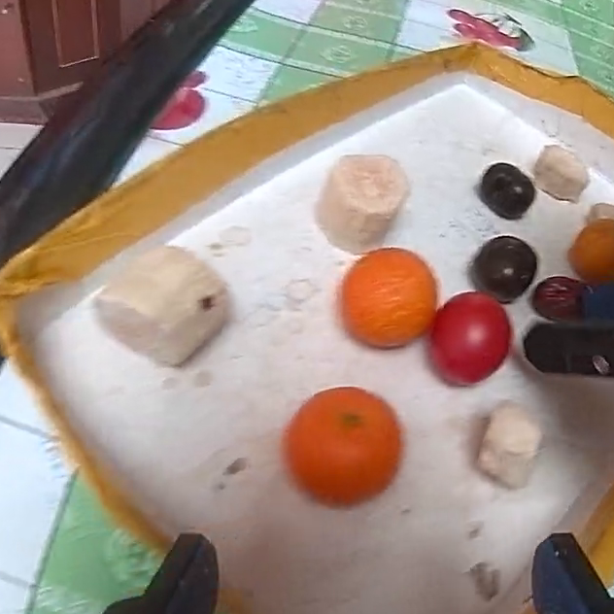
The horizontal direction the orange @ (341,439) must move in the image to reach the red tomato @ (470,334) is right.
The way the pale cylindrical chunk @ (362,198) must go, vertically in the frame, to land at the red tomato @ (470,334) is down.
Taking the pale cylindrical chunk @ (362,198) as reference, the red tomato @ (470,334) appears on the right side in the photo.
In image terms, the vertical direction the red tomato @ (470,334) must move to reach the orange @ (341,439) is down.
